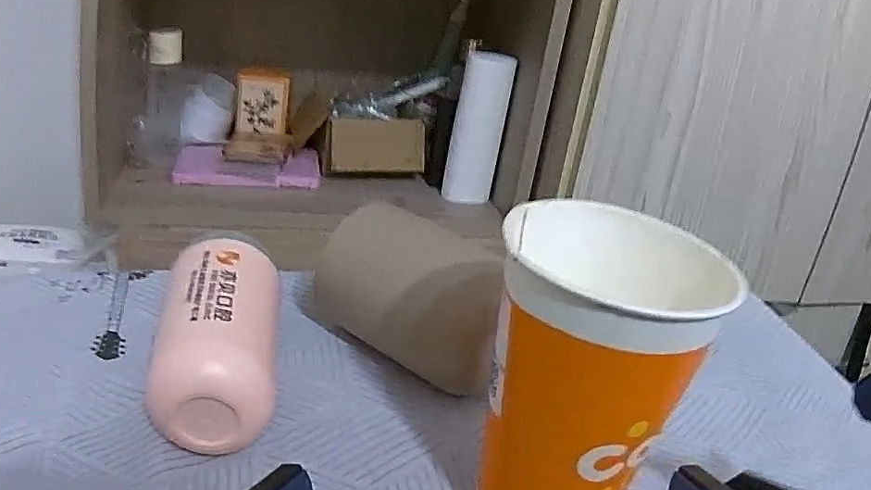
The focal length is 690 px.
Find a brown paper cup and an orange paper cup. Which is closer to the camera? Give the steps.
Brown paper cup: at (411, 308), depth ≈ 34.9 cm
Orange paper cup: at (591, 383), depth ≈ 22.9 cm
Depths: 22.9 < 34.9
Answer: orange paper cup
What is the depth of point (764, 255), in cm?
84.0
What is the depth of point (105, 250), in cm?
67.8
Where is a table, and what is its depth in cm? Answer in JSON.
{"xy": [41, 410], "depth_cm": 29.3}
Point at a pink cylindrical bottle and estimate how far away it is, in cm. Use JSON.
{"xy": [212, 345], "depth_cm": 27.6}
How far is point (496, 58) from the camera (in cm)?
76.2
